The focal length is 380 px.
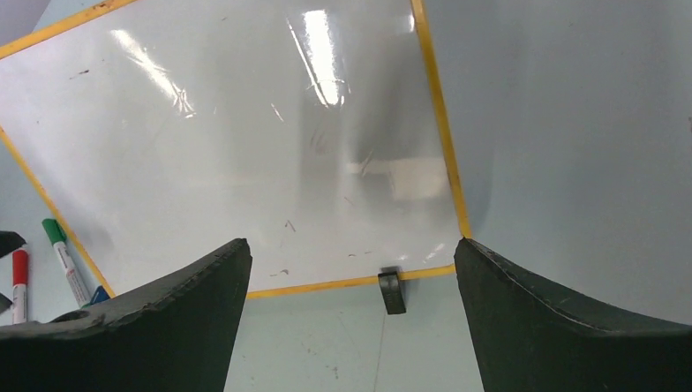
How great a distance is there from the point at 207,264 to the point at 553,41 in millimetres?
318

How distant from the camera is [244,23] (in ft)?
0.67

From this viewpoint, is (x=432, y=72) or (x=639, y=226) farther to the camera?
(x=639, y=226)

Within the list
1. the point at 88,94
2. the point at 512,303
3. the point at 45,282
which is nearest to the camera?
the point at 512,303

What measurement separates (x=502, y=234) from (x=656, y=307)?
95 millimetres

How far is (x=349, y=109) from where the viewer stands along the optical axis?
0.21 m

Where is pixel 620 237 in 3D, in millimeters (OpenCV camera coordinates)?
(176, 27, 236)

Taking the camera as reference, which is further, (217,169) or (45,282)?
(45,282)

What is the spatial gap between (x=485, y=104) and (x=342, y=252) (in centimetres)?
16.7

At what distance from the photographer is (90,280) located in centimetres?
38.3

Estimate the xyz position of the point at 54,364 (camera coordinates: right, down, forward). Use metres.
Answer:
(-0.040, 0.023, 0.052)

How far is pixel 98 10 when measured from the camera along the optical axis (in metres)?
0.22

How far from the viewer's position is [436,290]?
0.26 metres

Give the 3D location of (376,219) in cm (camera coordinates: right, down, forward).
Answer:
(1.9, 1.5, 23.8)

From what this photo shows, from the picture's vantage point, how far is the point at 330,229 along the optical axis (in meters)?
0.25

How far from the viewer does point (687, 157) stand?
24.0cm

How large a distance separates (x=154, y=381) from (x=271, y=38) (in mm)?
175

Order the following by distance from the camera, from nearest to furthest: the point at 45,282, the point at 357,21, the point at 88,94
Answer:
the point at 357,21
the point at 88,94
the point at 45,282

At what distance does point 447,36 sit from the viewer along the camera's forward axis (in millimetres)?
341

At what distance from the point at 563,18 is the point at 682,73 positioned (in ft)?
0.32

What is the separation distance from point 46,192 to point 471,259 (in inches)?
12.24

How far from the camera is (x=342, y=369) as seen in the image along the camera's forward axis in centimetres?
26.6

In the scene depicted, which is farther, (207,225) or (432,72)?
(207,225)
